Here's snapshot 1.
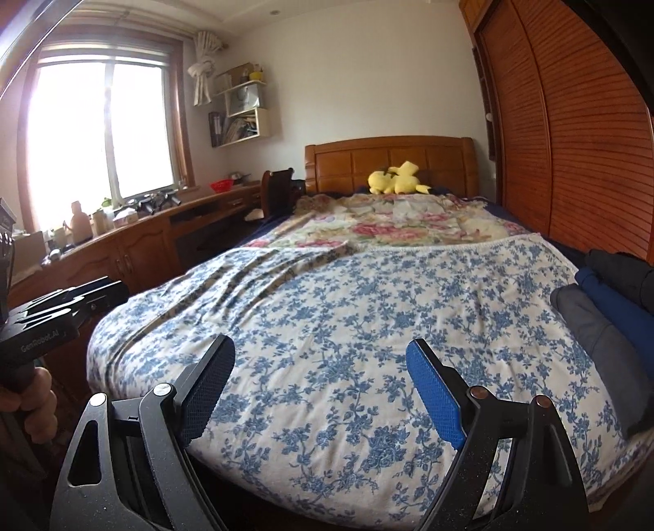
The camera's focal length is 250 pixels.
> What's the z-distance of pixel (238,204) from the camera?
1.94 m
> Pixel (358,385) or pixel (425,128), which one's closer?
pixel (358,385)
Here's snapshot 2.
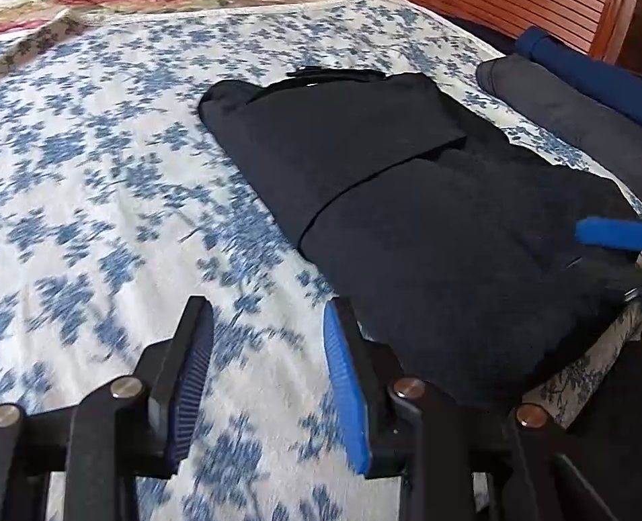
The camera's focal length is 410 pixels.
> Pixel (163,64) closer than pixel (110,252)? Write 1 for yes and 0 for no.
0
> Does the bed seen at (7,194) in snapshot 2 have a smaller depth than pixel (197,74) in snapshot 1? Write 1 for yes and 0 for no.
1
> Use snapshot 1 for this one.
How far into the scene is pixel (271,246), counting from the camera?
1.13 m
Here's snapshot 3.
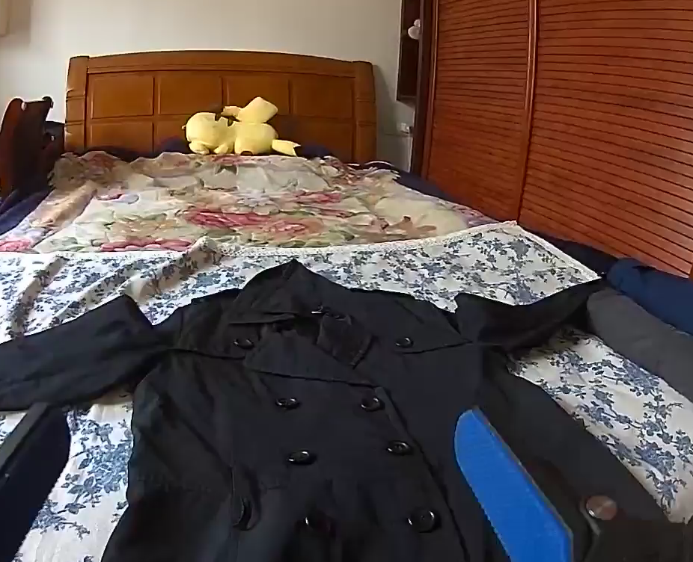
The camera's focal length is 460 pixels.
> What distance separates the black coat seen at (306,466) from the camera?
0.39 m
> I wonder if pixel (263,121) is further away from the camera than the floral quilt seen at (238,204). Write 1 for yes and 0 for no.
1
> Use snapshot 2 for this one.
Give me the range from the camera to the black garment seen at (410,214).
0.24 m
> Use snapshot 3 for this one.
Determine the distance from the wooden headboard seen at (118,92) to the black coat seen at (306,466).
1.96 m
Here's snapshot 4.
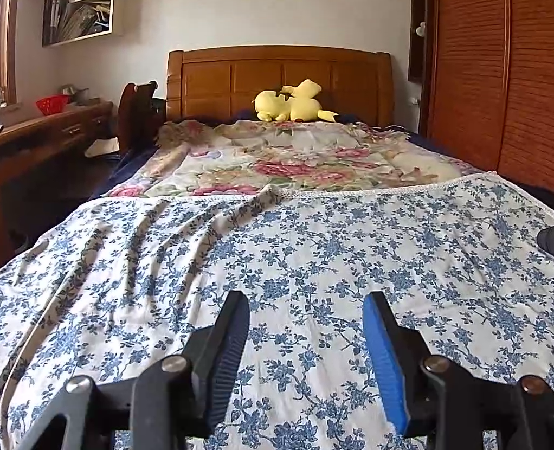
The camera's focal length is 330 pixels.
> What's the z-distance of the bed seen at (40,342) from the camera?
0.39 m
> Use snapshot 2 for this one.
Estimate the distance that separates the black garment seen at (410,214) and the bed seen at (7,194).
0.31 m
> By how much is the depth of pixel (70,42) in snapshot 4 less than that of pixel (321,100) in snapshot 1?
0.27 m
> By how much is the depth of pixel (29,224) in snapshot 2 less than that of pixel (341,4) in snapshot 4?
1.58 m
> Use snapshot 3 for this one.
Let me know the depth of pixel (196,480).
0.35 m
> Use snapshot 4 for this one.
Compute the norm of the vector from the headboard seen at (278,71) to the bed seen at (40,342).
1.95 m
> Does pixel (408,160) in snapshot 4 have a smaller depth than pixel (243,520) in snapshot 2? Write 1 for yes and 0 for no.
0
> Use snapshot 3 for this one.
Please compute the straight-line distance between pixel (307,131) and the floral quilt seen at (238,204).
0.85 m
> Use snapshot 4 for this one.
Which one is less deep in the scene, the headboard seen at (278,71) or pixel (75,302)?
pixel (75,302)
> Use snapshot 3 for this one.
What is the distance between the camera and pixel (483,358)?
0.59 m
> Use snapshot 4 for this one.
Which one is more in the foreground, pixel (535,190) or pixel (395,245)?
pixel (395,245)
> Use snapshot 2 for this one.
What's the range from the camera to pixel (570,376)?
0.26 m
